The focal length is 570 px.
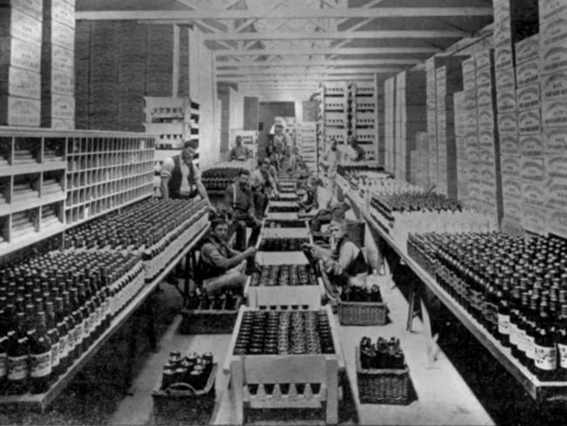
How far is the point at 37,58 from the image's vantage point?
511 cm

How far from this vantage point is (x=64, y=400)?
4363 mm

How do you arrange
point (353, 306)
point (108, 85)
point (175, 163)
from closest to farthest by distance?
point (353, 306) < point (175, 163) < point (108, 85)

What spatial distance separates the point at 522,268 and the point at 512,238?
4.88 feet

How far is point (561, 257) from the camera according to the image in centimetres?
419

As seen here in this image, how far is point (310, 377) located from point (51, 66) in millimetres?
4086

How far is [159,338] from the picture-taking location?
593 centimetres

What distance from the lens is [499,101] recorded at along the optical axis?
6266 millimetres

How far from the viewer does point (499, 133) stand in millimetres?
6324

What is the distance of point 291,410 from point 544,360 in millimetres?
1576

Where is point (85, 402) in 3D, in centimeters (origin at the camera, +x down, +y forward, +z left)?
(147, 438, 153)

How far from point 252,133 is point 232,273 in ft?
48.0

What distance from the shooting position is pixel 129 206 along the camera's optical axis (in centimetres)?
791

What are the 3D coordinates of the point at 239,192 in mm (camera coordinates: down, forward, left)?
(-362, 10023, 778)

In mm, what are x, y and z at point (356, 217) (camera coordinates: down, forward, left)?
(107, 12633, -1622)

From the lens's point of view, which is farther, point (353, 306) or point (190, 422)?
point (353, 306)

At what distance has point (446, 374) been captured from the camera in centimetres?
498

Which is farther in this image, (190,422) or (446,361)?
(446,361)

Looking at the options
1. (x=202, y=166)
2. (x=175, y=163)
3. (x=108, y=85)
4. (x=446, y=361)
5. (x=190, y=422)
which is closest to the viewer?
(x=190, y=422)

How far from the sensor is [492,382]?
4.71 meters

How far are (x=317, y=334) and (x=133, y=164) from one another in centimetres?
494

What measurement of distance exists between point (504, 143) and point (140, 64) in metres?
7.34

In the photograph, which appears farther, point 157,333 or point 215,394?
point 157,333
